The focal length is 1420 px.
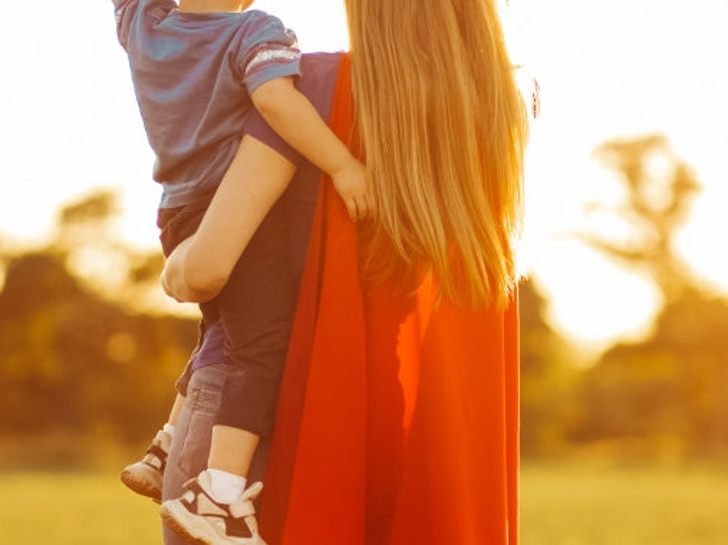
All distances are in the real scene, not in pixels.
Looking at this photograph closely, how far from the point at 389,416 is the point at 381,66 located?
0.64 metres

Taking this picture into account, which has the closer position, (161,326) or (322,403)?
(322,403)

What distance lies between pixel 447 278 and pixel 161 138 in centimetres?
58

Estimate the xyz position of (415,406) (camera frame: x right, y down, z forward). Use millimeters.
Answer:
(96, 250, 2645)

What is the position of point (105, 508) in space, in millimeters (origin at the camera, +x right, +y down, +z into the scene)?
(-3630, 3317, 19606)

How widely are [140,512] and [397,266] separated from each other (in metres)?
16.9

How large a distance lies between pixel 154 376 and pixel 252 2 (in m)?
44.0

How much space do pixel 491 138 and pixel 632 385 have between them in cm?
5074

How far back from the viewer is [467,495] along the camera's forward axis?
2605 mm

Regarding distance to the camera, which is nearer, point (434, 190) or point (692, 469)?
point (434, 190)

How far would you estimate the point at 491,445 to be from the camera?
105 inches

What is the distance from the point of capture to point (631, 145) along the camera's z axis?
164 ft

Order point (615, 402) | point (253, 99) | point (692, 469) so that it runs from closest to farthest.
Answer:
1. point (253, 99)
2. point (692, 469)
3. point (615, 402)

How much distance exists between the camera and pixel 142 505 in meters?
20.1

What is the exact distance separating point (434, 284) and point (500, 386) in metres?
0.23

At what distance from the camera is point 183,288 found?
2.47 meters

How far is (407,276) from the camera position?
262cm

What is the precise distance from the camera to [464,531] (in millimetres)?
2582

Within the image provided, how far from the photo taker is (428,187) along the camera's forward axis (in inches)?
101

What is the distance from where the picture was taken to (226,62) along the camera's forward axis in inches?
99.3

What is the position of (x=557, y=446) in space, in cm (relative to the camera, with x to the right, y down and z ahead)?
(670, 607, 4973)

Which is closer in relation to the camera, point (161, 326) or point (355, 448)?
point (355, 448)

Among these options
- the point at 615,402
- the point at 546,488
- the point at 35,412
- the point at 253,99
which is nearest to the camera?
the point at 253,99
